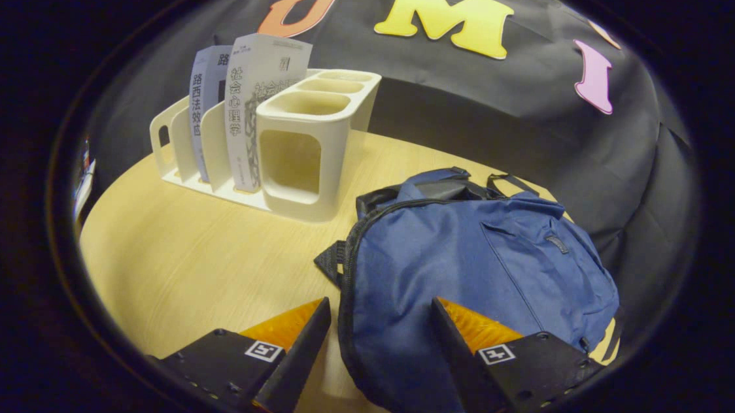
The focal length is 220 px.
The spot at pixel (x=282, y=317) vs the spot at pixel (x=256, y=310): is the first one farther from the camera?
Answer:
No.
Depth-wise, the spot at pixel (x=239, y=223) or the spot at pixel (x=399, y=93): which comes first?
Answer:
The spot at pixel (x=239, y=223).
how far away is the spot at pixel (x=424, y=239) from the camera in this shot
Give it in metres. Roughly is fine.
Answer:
0.22m.
